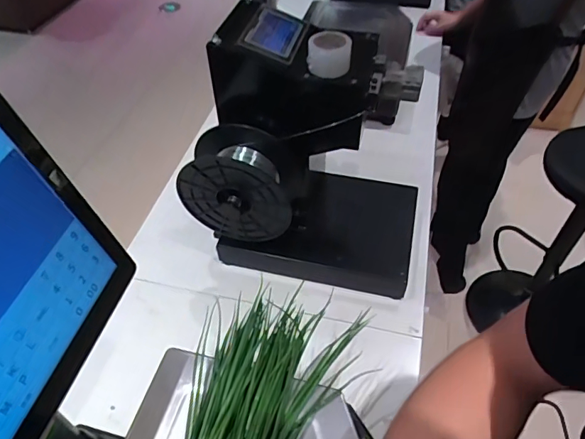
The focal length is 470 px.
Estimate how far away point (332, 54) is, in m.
0.662
